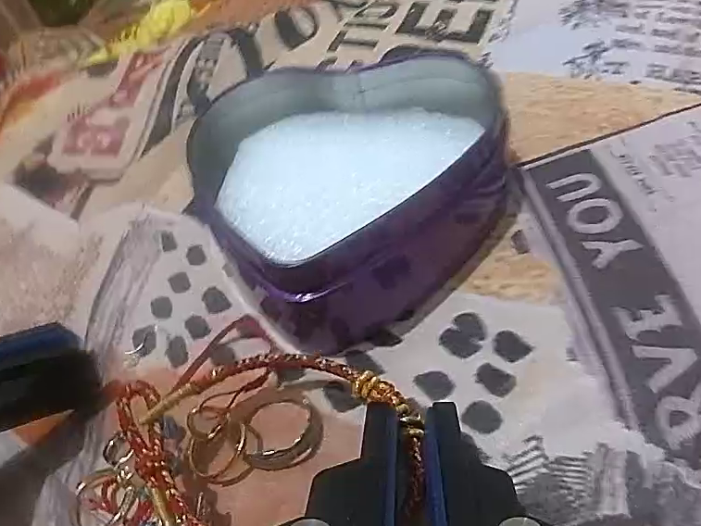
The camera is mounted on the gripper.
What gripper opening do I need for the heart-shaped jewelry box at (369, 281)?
8.6 cm wide.
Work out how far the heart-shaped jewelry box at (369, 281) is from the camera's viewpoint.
Roughly 14.2 cm.
